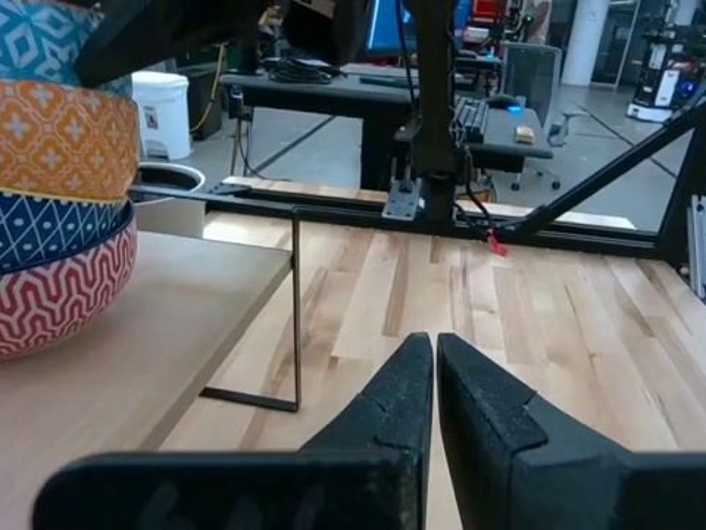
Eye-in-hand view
**Question:** Estimate depth: the blue-patterned bowl located at column 3, row 221. [inches]
**Answer:** 7.3 inches

**Question:** Not the pixel distance, the real one: how far is the blue-patterned bowl located at column 3, row 221 from the shelf located at column 77, row 412? [inches]
**Answer:** 3.2 inches

**Question:** Can you tell how far the shelf located at column 77, row 412 is from the camera? [inches]
**Answer:** 8.1 inches

**Question:** As seen in the photo, which lies farther from the camera: the point at column 434, row 383 or the point at column 156, row 361?
**Answer:** the point at column 156, row 361

**Question:** How far back from the lens is the point at column 489, row 507? [inches]
**Answer:** 2.6 inches

